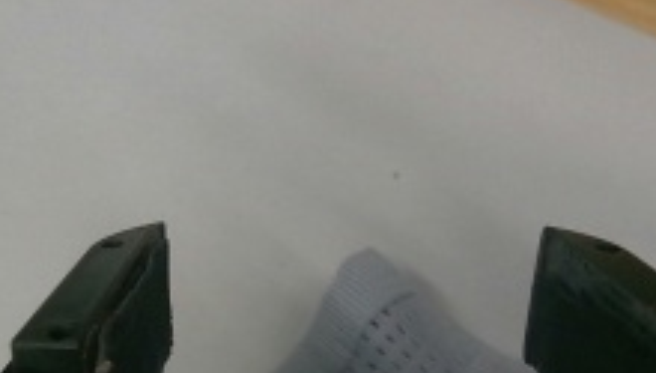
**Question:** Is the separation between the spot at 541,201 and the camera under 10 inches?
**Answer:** Yes.

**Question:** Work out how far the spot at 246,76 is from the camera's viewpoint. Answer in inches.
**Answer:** 7.8 inches.

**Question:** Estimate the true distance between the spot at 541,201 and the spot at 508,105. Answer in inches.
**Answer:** 1.2 inches.

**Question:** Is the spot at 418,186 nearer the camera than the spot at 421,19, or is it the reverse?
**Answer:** The spot at 418,186.

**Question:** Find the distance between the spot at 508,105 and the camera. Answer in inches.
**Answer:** 7.3 inches.

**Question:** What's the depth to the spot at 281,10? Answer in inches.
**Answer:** 8.3 inches.

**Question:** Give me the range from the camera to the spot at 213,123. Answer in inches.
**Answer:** 7.5 inches.

